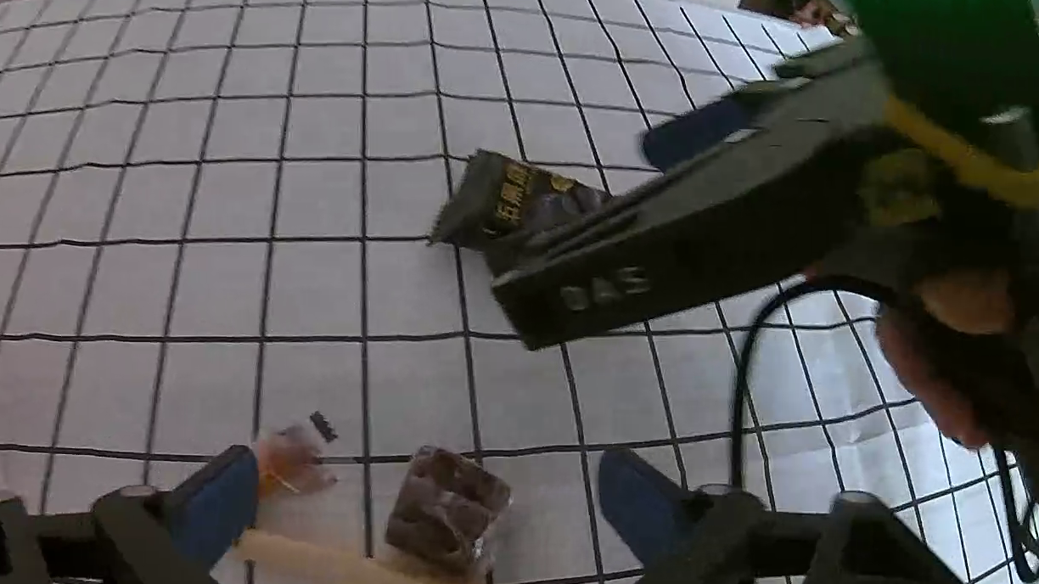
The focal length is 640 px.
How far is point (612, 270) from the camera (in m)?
0.11
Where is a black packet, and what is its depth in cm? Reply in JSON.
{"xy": [503, 195], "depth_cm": 24.3}
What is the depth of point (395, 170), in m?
0.28
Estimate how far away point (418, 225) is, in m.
0.27
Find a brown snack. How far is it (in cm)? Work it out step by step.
Pixel: (446, 509)
Edge pixels: (399, 493), (491, 528)
Size in the image = √((491 − 399)² + (528 − 493)²) = 98 px
True size ≈ 2.9 cm
Depth = focal length × true size / size in the image = 640 × 2.9 / 98 = 18.9 cm
